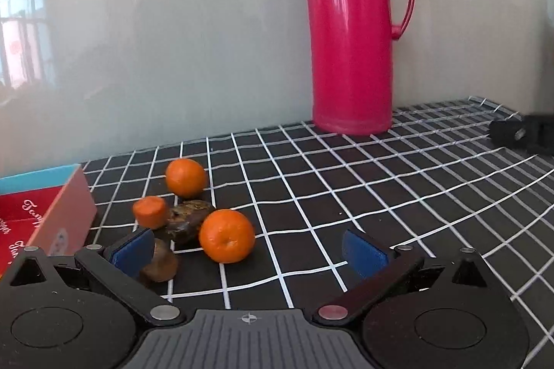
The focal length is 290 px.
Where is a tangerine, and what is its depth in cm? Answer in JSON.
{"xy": [227, 240], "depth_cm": 18.8}
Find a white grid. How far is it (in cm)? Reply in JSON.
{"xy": [463, 113], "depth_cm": 44.4}
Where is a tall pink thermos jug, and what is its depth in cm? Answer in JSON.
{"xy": [352, 30], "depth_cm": 34.3}
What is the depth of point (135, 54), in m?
0.403
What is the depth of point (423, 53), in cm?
48.7
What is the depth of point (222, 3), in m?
0.397
